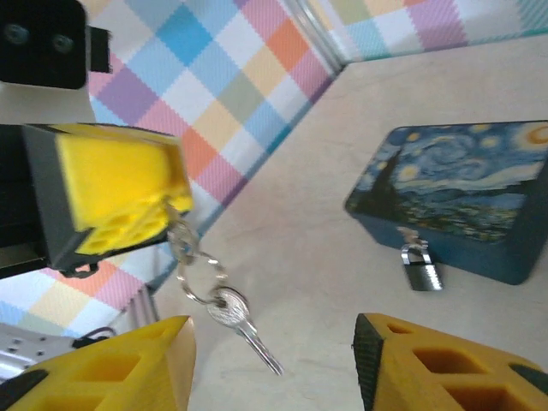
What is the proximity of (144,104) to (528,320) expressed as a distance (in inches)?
27.82

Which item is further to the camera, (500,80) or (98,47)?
(500,80)

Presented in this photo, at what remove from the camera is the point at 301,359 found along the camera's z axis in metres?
0.391

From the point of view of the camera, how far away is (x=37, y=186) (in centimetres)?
13.3

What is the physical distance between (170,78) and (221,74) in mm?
114

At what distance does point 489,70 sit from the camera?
47.6cm

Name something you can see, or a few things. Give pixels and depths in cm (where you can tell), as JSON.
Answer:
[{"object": "padlock", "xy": [422, 272], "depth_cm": 32.9}, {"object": "key ring", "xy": [199, 274]}, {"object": "blue painted tin", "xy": [462, 193], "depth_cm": 29.5}]

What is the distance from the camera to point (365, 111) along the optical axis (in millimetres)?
625

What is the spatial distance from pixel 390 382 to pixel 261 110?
0.800 metres

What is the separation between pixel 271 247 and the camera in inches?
22.04

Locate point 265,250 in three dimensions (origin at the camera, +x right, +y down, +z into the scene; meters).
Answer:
(-0.007, 0.073, 0.566)

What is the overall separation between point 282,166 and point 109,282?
477 millimetres

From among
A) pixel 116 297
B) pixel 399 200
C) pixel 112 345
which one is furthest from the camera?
pixel 116 297

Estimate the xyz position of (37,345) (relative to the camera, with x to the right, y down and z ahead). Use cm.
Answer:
(-29.2, 17.4, 41.7)

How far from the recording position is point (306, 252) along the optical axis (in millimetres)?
498

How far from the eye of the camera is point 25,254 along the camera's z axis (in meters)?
0.152

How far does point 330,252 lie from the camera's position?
46.4cm

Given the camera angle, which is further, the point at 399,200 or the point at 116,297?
the point at 116,297
